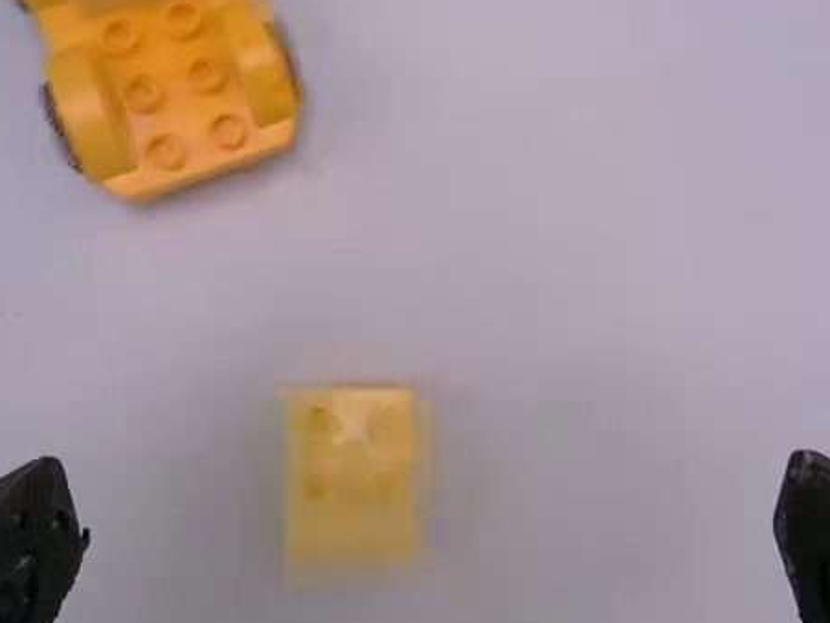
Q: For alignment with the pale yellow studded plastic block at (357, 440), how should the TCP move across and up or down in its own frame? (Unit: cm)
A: left 1.7 / down 5.2
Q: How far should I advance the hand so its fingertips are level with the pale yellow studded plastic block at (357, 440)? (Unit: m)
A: 0.068
